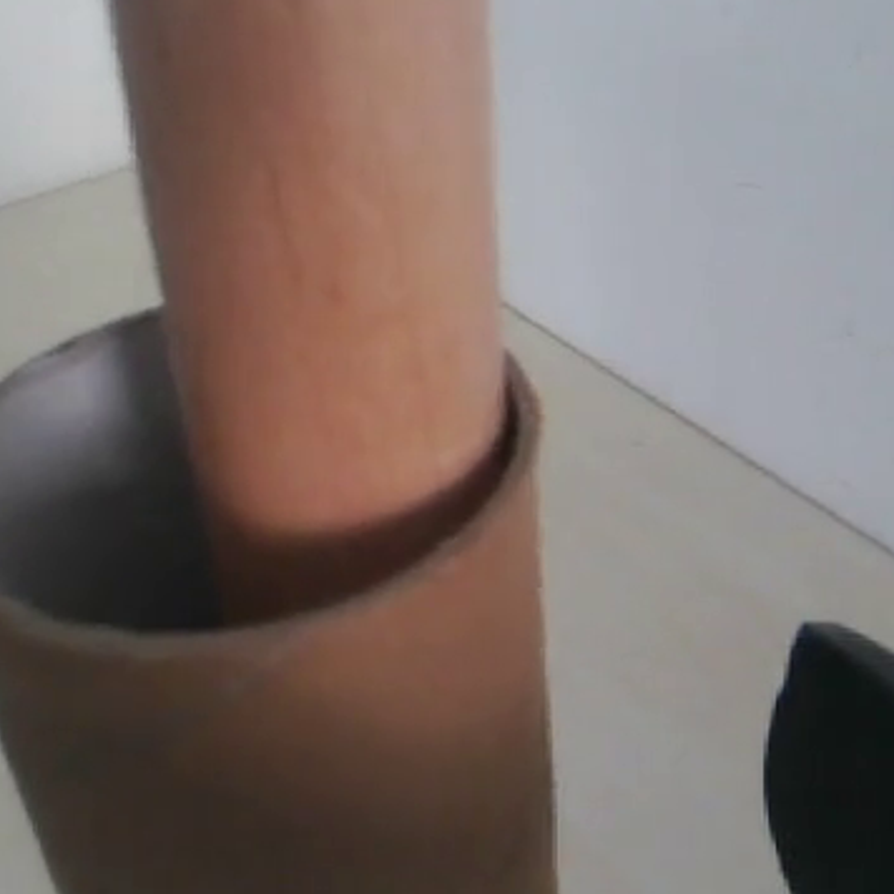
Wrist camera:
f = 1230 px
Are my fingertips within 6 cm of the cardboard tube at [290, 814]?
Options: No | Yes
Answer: Yes
